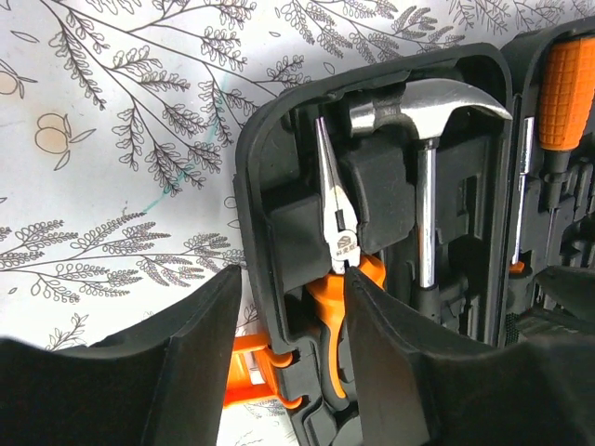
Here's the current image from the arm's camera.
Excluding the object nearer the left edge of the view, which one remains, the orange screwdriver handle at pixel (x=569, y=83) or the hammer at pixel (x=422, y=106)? the orange screwdriver handle
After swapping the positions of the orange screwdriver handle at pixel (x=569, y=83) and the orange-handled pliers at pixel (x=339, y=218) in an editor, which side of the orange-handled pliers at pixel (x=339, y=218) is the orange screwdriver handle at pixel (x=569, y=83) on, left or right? left
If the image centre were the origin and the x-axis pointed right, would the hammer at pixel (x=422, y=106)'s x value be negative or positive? positive
